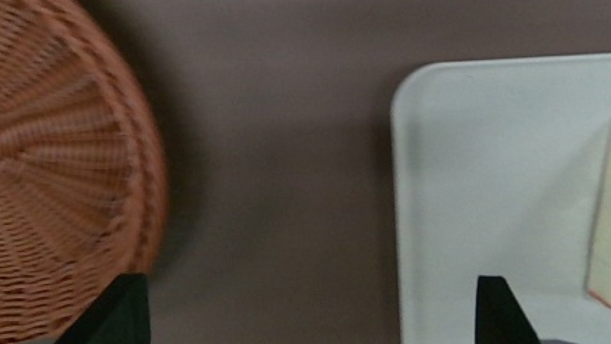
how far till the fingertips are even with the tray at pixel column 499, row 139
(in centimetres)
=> Approximately 22cm.
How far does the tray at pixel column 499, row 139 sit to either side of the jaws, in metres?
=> My estimate is 0.11m right.
